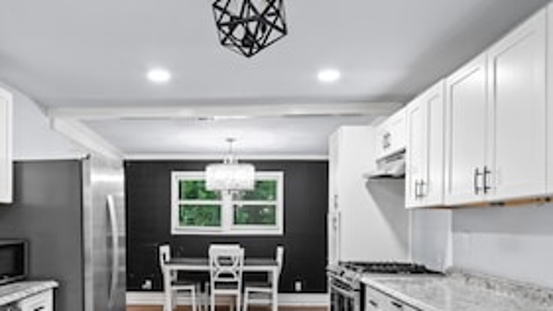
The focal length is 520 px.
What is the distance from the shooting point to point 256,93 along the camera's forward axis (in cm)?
466

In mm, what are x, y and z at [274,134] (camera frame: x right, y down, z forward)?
(-55, -233, 6610)

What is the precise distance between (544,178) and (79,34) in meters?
2.64

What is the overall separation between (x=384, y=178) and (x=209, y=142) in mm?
3052

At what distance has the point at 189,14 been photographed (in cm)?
298

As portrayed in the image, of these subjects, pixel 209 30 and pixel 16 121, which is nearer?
pixel 209 30

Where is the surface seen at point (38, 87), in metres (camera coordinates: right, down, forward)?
(-2.03, -0.57, 4.34)

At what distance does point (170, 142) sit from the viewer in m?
7.15

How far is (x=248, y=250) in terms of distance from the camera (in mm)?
8200

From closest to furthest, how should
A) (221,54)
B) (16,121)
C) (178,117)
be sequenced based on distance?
(221,54) < (16,121) < (178,117)

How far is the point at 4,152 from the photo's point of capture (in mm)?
3307

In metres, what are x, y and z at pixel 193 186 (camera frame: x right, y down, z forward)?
(-1.36, 0.51, 8.31)

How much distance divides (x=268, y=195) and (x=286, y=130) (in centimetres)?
223

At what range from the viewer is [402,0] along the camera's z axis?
2904 millimetres

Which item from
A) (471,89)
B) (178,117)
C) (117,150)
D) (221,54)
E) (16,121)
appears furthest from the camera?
(117,150)

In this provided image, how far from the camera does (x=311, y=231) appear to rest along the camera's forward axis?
8.26 meters

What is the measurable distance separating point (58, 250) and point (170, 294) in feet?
11.3

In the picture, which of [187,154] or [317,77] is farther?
[187,154]

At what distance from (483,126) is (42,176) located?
2.79 m

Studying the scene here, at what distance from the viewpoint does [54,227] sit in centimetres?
346

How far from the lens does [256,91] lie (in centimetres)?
459

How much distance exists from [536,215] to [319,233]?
18.0ft

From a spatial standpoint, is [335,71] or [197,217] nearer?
[335,71]
